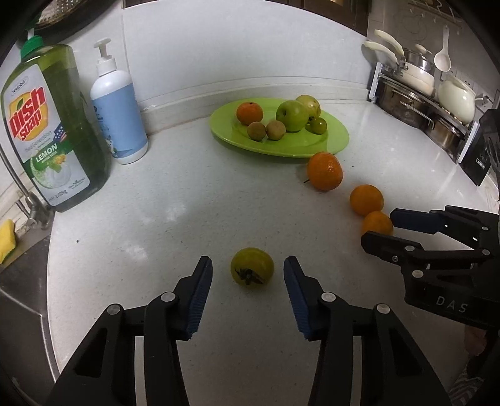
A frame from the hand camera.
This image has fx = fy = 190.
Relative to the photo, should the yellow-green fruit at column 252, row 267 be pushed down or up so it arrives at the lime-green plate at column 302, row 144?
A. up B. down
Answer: A
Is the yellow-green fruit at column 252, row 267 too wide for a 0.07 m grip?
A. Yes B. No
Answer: B
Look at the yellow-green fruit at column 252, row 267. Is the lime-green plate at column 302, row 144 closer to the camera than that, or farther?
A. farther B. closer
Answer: A
